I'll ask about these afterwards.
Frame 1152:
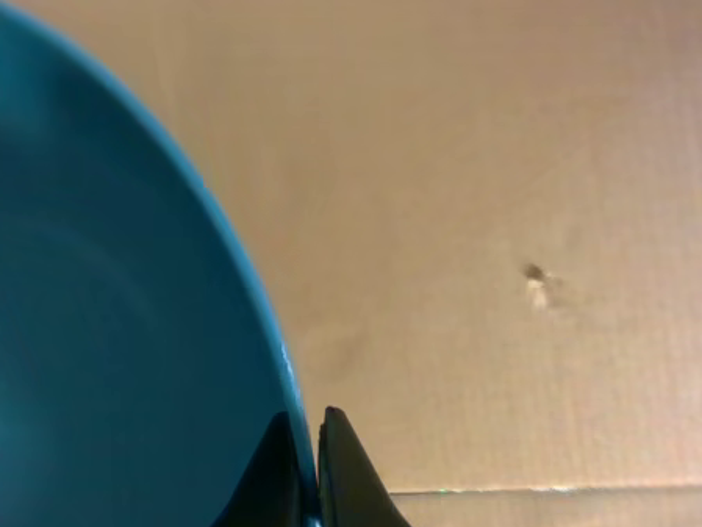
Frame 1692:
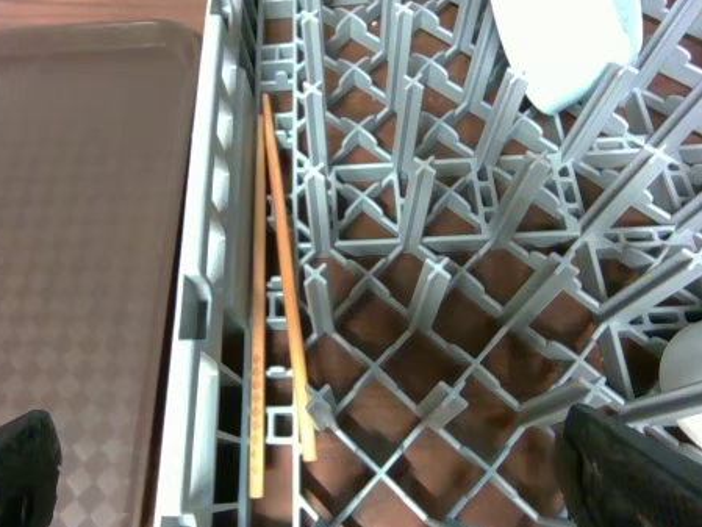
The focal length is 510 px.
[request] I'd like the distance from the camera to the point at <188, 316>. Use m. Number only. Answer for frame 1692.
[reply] 0.214
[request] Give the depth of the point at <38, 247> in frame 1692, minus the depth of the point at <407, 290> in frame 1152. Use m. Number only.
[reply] 0.045
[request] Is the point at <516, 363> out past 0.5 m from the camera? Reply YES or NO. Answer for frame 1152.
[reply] NO
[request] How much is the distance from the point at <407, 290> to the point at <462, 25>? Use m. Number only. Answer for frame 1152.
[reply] 0.140
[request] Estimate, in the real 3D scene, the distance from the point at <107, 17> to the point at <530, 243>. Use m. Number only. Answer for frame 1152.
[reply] 0.286
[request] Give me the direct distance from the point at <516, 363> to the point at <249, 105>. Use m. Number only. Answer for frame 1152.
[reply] 0.206
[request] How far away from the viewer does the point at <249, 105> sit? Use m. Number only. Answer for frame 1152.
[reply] 0.290
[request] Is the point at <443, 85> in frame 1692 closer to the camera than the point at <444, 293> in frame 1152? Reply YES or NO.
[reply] NO
